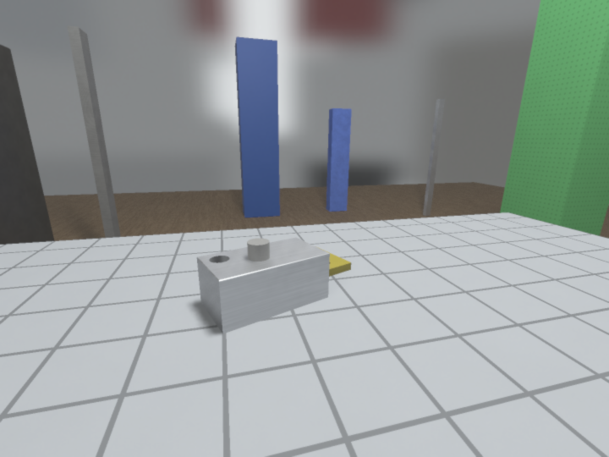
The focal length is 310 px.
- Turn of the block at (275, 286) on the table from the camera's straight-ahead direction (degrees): 55
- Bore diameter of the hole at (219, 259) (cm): 1.6
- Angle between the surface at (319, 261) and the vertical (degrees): 1
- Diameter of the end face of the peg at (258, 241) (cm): 1.7
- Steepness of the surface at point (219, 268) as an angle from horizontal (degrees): 0
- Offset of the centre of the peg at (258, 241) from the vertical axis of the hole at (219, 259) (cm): 3.1
